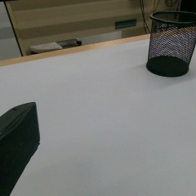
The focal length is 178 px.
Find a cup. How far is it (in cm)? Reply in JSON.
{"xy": [175, 42], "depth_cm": 29.6}
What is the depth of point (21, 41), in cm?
134.3
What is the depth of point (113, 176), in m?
0.178
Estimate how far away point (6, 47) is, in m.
1.301
